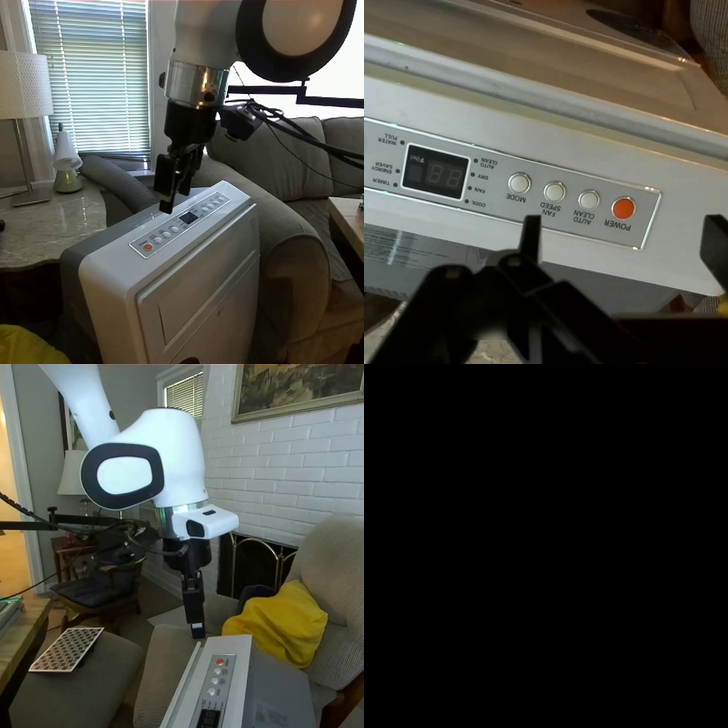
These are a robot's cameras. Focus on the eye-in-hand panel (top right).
<question>What distance is the orange POWER btn near 623,208 from the camera at?
[a] 27 cm
[b] 38 cm</question>
<answer>a</answer>
<question>Which object, the point at 399,175 or the point at 567,32, has more distance to the camera?
[a] the point at 567,32
[b] the point at 399,175</question>
<answer>a</answer>
<question>For this image, determine the depth of the point at 470,33.
[a] 28 cm
[b] 58 cm
[c] 14 cm
[d] 119 cm</question>
<answer>a</answer>
<question>Let me check the distance from the point at 567,32 to the orange POWER btn near 623,208.
[a] 82 cm
[b] 39 cm
[c] 18 cm</question>
<answer>c</answer>
